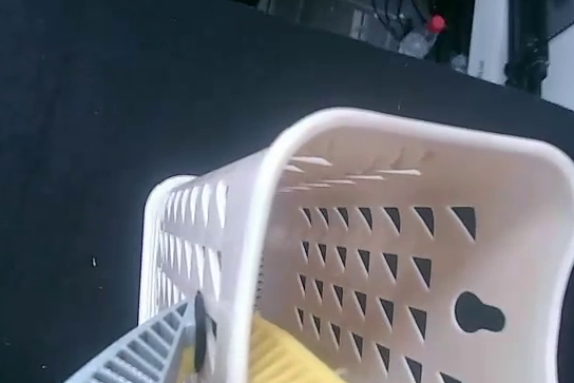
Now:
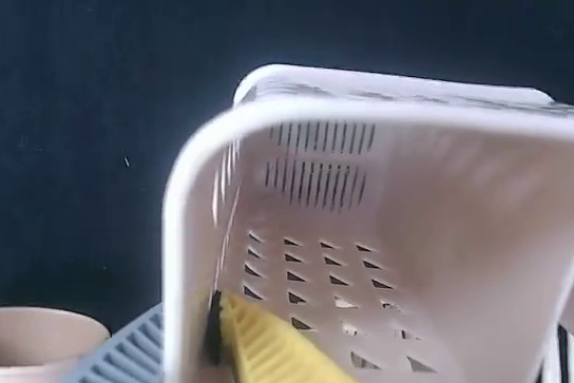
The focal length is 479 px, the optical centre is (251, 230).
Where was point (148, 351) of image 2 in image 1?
on the gripper
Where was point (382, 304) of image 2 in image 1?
out of view
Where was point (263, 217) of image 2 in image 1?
hidden
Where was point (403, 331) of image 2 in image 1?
out of view
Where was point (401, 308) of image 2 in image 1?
out of view
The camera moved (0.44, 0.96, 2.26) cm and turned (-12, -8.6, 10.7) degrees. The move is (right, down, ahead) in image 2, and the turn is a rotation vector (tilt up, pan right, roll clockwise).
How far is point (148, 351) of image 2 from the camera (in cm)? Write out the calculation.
Match in image 1: it moves with the camera, so can't triangulate
Estimated depth ≈ 10.1 cm
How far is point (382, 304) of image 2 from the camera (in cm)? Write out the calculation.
Match in image 1: out of view, so can't triangulate
Estimated depth ≈ 18.7 cm
